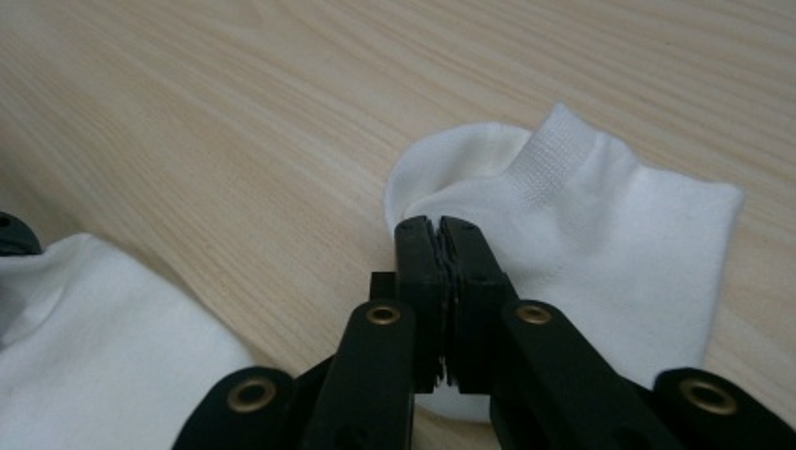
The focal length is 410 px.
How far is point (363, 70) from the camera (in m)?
0.170
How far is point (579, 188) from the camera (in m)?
0.111
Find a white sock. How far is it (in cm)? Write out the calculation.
Pixel: (607, 229)
Edge pixels: (406, 152), (716, 299)
Span in pixels = √((716 − 406)² + (299 − 152)²) = 343 px
Physical span ≈ 9.9 cm
Distance = focal length × physical span / span in pixels = 410 × 9.9 / 343 = 11.8 cm
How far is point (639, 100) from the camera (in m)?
0.155
